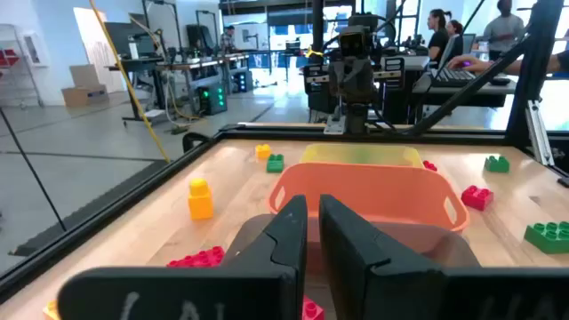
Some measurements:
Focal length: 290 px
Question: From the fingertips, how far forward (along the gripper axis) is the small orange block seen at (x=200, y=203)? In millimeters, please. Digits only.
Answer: 282

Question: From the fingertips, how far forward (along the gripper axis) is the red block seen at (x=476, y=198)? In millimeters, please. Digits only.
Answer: 287

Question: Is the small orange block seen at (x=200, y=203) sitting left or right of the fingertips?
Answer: left

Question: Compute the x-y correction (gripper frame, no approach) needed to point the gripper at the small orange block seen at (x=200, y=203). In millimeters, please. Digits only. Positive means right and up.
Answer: [-139, -145]

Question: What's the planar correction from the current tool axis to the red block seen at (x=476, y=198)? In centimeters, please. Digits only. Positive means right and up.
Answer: [27.2, -14.0]

